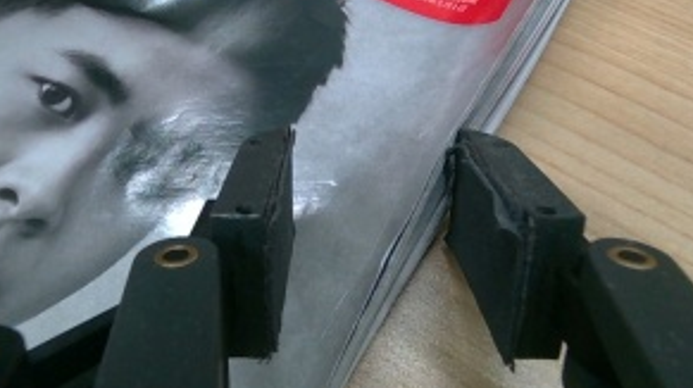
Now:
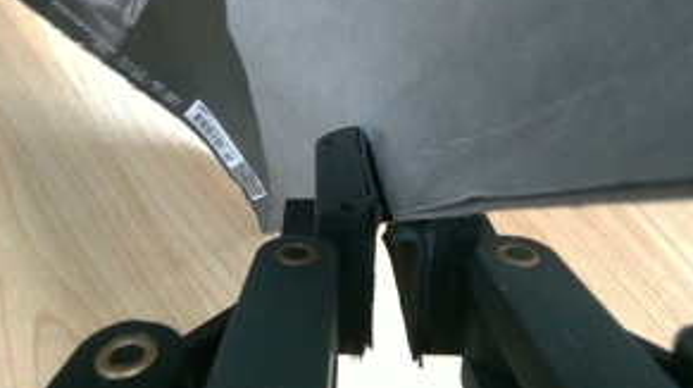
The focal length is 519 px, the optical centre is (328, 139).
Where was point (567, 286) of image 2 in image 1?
on the gripper
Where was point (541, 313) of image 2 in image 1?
on the gripper
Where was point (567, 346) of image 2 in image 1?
on the gripper
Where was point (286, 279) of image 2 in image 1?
on the gripper
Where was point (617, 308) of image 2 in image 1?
out of view
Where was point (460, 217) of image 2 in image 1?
on the gripper
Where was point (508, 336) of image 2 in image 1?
on the gripper
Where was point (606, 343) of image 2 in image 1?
on the gripper
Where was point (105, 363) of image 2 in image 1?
on the gripper
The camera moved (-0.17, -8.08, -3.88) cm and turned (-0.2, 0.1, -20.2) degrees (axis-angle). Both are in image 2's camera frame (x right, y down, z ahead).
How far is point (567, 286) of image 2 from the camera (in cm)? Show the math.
Same point in image 1: it moves with the camera, so can't triangulate
Depth by eye ≈ 6.5 cm
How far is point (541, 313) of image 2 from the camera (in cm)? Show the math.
Same point in image 1: it moves with the camera, so can't triangulate
Depth by eye ≈ 6.0 cm
